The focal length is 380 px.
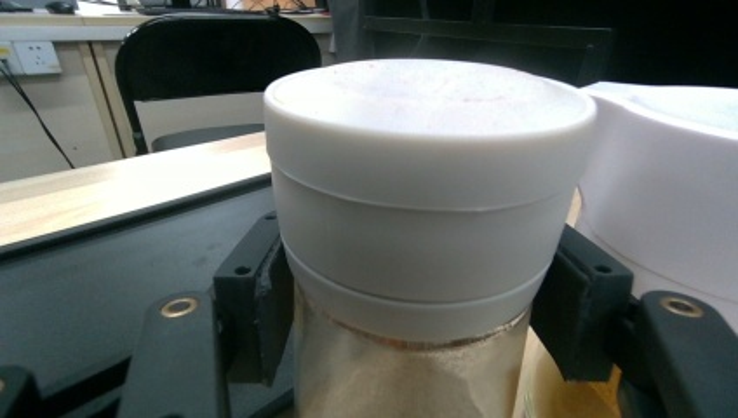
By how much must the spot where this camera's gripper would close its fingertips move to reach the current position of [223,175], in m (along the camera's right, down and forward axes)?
(-0.166, -0.045, 0.292)

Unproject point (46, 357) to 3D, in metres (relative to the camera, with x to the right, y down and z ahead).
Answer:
(-0.156, 0.071, 0.181)

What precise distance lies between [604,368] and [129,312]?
22.9 centimetres

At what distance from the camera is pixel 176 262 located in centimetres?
25.4

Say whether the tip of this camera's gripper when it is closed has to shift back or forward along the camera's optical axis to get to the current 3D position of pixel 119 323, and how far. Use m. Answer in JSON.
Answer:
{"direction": "forward", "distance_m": 0.090}

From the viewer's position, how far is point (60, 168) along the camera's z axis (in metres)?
1.21

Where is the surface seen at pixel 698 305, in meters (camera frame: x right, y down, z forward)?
(0.059, 0.017, 0.067)

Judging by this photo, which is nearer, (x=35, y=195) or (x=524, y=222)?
(x=524, y=222)

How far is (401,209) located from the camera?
55 millimetres

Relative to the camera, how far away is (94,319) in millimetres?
204

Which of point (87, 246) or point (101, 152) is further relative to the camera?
point (101, 152)

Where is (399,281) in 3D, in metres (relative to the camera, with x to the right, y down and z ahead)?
(0.005, 0.012, 0.062)

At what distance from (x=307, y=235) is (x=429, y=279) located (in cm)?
2.2

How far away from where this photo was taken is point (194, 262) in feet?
0.84

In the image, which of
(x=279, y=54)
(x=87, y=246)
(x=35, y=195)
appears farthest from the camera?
(x=279, y=54)

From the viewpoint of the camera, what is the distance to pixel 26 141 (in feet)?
3.72

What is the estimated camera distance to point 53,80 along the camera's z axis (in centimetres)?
111.6

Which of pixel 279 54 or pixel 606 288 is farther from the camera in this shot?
pixel 279 54

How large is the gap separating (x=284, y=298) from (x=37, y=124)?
1.46 m

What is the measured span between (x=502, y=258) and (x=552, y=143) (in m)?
0.02

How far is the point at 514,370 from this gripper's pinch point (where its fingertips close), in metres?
0.05

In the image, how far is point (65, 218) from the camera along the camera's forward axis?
1.045 ft

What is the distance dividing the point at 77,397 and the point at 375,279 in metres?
0.18

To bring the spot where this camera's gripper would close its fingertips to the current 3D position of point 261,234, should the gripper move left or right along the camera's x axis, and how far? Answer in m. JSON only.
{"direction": "left", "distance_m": 0.035}

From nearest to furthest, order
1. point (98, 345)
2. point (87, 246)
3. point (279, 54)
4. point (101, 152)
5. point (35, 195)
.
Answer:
point (98, 345), point (87, 246), point (35, 195), point (279, 54), point (101, 152)

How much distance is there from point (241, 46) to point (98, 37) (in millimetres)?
629

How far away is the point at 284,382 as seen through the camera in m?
0.17
